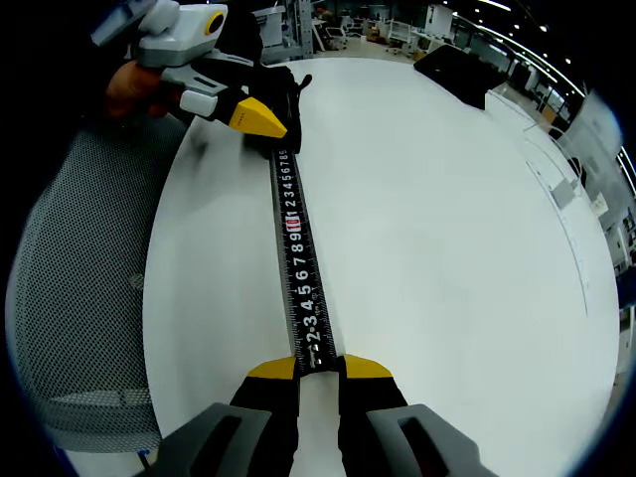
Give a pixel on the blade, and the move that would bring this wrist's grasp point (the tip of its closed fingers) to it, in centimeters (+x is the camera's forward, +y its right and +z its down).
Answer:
(298, 248), offset (1.5, -1.8, -6.4)

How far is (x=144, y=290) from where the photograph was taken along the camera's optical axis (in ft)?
0.476

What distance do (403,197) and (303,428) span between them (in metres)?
0.194

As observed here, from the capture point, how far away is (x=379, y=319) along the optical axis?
131 mm

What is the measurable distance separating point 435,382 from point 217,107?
275 mm

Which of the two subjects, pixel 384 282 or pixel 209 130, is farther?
pixel 209 130

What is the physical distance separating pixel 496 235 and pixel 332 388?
194 millimetres

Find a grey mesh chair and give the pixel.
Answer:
(79, 298)

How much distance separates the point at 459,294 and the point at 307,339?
11.6cm

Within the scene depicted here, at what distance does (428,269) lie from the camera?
141mm

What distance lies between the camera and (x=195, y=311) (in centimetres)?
13.7

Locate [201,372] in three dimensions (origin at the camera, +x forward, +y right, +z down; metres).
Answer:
(0.119, -0.087, 0.088)

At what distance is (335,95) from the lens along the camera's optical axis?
9.26 inches

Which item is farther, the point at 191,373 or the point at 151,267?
the point at 151,267

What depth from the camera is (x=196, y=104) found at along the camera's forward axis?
0.407 ft

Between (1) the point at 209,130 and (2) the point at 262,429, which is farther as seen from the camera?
(1) the point at 209,130

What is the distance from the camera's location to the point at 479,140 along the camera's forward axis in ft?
0.657

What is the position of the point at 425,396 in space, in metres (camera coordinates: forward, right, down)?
(0.107, 0.074, 0.100)

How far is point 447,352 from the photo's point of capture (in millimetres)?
118
